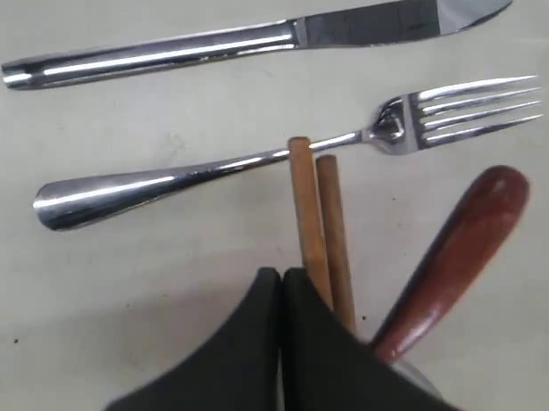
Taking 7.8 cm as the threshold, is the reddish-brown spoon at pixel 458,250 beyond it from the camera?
yes

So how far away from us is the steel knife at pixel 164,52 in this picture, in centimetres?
16.7

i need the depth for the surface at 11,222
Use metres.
0.167

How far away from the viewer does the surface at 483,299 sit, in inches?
8.4

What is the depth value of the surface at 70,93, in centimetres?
16.4

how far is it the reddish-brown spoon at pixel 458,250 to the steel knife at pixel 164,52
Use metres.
0.125

